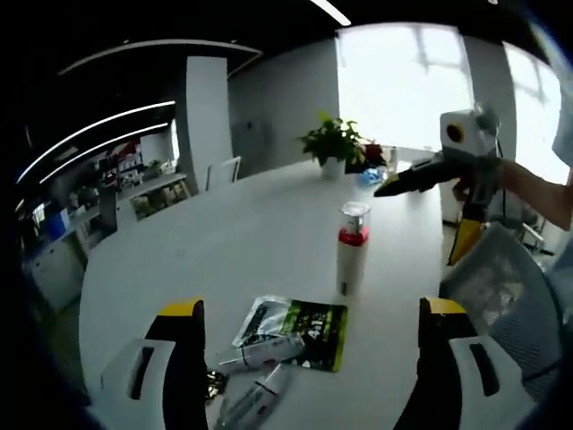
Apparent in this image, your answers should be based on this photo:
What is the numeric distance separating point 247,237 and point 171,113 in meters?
5.332

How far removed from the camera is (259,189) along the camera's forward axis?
0.960 metres

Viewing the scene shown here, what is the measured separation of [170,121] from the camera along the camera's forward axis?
3638 mm

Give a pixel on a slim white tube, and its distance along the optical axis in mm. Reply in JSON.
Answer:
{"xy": [253, 354], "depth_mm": 193}

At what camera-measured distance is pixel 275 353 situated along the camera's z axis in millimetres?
197

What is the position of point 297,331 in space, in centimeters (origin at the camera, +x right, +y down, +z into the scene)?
(-1.1, 16.6, 25.0)

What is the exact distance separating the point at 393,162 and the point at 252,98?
2483mm

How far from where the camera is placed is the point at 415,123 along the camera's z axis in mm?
1679

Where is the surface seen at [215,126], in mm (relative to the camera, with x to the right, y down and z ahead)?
(-1297, -1356, 2268)

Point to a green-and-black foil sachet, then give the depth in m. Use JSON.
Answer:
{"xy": [304, 322], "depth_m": 0.265}

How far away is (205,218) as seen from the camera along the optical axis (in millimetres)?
667

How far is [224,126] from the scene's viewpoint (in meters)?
2.386

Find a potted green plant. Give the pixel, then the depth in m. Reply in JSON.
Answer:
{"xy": [333, 145], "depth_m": 0.948}

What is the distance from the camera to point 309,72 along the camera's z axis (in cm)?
197.2

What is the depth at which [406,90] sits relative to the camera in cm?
156.5

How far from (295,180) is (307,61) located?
6.934ft

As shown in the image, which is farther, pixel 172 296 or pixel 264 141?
pixel 264 141

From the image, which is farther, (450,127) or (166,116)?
(166,116)

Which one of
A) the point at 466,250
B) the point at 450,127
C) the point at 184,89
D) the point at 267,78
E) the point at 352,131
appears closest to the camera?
the point at 466,250

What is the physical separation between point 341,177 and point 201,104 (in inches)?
90.76
